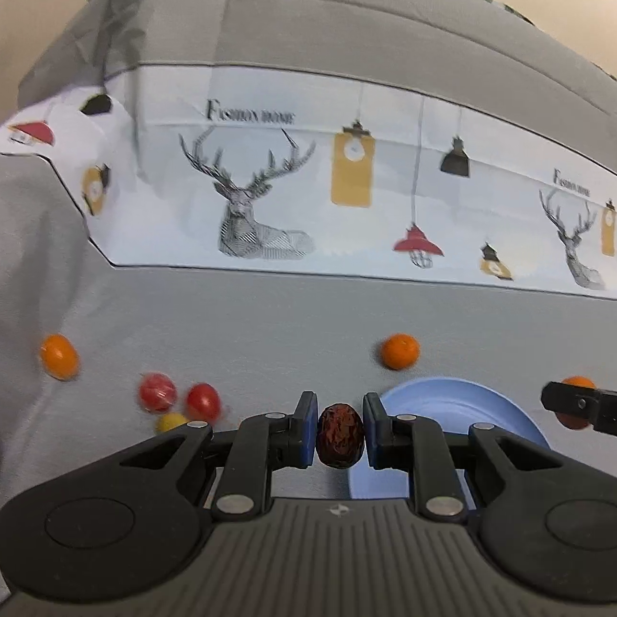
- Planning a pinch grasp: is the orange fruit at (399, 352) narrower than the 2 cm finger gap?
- no
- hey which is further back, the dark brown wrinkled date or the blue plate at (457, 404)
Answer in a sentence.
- That would be the blue plate.
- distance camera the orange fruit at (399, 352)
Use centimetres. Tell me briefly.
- 34.4 cm or so.
